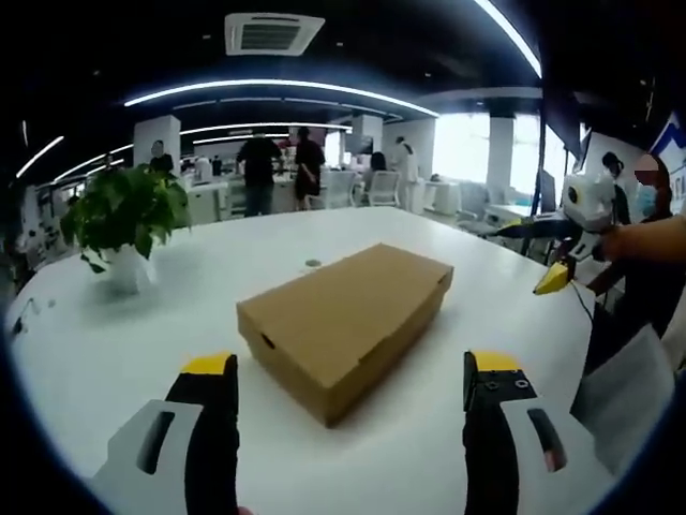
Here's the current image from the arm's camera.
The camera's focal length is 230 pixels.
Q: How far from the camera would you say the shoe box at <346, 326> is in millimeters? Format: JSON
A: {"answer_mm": 219}
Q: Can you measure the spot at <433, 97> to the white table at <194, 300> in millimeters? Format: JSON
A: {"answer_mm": 5518}
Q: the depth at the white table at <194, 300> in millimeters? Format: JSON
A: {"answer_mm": 372}
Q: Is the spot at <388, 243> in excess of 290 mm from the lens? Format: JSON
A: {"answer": true}
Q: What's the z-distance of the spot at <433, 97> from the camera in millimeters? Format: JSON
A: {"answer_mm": 3915}
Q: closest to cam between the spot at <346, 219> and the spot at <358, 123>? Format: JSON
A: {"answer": "spot at <346, 219>"}
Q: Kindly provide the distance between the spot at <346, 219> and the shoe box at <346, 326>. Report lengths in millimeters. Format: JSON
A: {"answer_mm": 806}
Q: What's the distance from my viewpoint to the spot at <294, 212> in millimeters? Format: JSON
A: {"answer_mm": 1069}
